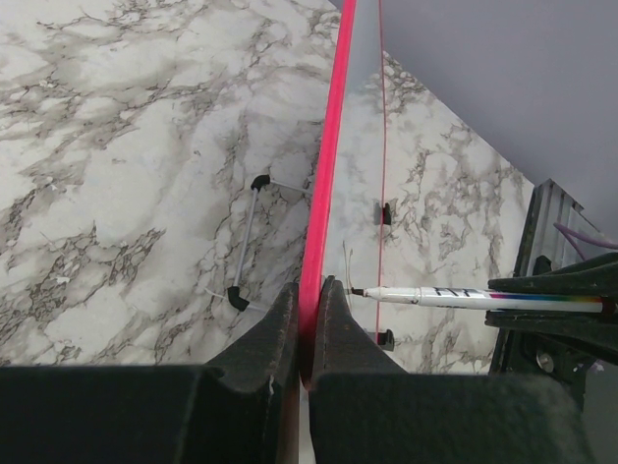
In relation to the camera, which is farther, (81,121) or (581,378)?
(581,378)

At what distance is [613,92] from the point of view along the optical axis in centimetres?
64.8

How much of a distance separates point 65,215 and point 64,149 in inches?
2.71

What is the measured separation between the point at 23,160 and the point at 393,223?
394 millimetres

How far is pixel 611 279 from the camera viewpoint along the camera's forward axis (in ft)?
0.589

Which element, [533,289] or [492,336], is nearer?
[533,289]

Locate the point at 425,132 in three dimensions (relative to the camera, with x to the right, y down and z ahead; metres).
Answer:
(0.191, -0.162, 0.684)

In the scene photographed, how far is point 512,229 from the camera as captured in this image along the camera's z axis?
2.173ft

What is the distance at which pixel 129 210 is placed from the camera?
39.5 cm

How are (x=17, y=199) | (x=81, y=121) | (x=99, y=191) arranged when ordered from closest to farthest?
(x=17, y=199) < (x=99, y=191) < (x=81, y=121)

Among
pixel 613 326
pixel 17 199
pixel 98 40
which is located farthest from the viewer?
pixel 98 40

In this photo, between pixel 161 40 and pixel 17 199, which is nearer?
pixel 17 199

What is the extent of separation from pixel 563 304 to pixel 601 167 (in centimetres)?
67.4

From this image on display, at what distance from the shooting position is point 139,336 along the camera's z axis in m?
0.346

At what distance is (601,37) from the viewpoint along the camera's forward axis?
24.14 inches

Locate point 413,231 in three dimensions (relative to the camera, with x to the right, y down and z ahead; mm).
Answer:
(137, -1, 554)

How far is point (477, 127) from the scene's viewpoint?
793mm

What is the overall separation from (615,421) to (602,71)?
20.40 inches

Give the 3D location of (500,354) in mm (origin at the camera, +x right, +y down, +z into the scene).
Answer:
(237, 152, 510)

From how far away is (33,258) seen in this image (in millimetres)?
341

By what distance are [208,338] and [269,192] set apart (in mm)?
179

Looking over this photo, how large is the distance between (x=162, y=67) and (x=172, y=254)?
23.9cm

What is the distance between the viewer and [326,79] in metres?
0.633
